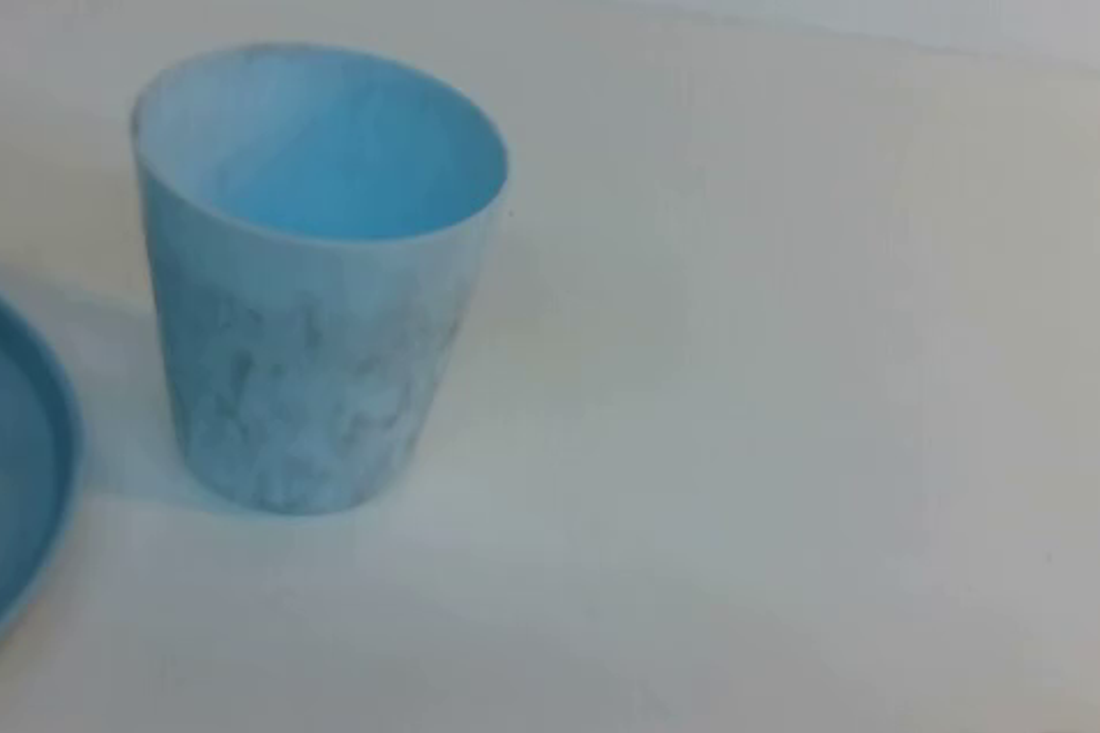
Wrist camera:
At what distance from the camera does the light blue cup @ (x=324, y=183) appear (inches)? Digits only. 12.9
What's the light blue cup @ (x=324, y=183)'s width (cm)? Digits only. 6.7
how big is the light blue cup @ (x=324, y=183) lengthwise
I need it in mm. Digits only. 102
